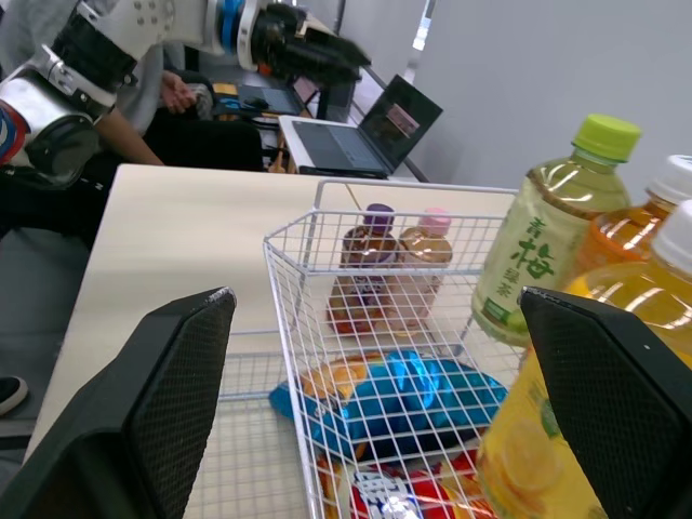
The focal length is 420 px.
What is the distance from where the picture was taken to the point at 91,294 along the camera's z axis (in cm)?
48.2

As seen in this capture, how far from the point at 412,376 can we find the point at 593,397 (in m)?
0.240

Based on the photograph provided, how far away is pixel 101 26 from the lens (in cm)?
33.0

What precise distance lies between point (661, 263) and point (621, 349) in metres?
0.094

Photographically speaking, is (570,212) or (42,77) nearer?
(570,212)

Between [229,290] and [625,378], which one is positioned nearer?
[625,378]

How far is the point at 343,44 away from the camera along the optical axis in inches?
14.96

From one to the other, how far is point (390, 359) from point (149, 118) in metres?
1.053

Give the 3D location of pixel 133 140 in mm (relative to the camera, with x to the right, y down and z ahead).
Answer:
(-509, -296, 1023)

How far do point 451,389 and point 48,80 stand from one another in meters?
0.403

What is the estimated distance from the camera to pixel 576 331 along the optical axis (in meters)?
0.081

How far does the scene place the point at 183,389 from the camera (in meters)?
0.071

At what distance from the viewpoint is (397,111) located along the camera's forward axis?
127.7cm

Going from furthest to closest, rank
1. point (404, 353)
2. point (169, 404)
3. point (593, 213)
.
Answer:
point (404, 353)
point (593, 213)
point (169, 404)

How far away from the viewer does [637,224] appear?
0.221 meters

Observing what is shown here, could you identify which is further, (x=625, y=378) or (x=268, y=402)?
(x=268, y=402)

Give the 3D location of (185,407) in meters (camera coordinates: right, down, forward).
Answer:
(-0.027, 0.025, 0.073)

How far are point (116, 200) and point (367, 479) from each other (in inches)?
22.42

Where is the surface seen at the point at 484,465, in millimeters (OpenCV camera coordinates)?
(67, 96, 196)

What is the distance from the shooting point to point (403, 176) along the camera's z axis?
1218 millimetres

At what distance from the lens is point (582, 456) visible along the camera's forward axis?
0.079m

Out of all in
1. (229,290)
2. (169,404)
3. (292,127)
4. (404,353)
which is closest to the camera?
(169,404)
